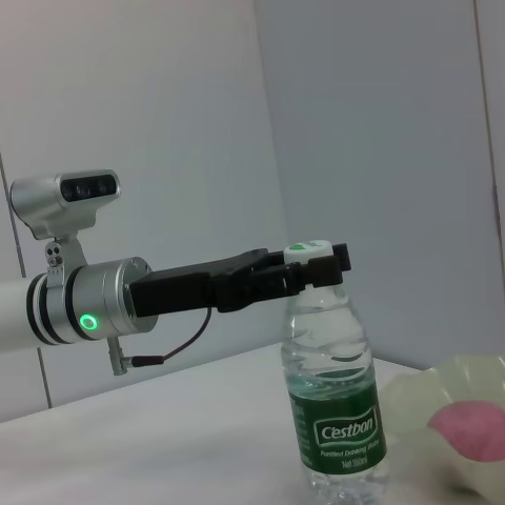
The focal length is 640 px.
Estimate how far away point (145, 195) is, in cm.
87.6
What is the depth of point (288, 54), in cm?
87.4
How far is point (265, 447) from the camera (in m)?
0.600
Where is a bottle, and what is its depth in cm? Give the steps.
Pixel: (327, 360)
Opposite edges: (291, 404), (375, 389)
Size in pixels = √((375 − 291)² + (404 − 389)²) = 85 px
Real size ≈ 5.8 cm
Depth = focal length × real size / size in pixels = 640 × 5.8 / 85 = 43.7 cm
